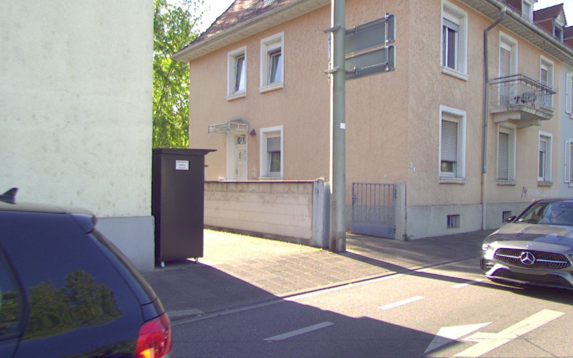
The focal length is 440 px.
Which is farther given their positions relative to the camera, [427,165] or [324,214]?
[427,165]

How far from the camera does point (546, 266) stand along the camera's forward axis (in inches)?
254

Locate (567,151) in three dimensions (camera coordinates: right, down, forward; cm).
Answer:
(1327, -125, 2162)

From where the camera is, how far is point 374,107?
43.2 ft

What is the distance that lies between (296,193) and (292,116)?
5.63 m

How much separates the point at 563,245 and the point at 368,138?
24.1 ft

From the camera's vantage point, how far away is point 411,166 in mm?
12434

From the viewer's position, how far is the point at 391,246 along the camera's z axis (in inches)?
424

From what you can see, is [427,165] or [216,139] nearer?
[427,165]

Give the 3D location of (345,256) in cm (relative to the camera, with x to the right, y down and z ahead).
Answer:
(120, 153, 911)

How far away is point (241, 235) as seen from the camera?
37.6 ft

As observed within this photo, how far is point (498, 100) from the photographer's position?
16171 millimetres

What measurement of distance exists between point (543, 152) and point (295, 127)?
447 inches

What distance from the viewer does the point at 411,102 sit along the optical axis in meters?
12.4

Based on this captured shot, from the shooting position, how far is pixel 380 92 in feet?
42.7

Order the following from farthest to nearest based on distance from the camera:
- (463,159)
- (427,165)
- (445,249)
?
(463,159) > (427,165) > (445,249)

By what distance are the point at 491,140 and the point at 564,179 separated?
8.04m

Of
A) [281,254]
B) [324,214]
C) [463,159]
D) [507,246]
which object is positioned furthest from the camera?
[463,159]

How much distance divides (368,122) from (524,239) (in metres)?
7.05

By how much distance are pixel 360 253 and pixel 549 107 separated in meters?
12.0

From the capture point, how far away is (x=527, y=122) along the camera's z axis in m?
17.4

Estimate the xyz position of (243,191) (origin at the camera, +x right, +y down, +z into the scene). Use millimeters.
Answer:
(-1209, 342, 12119)

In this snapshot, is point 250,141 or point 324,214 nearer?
point 324,214
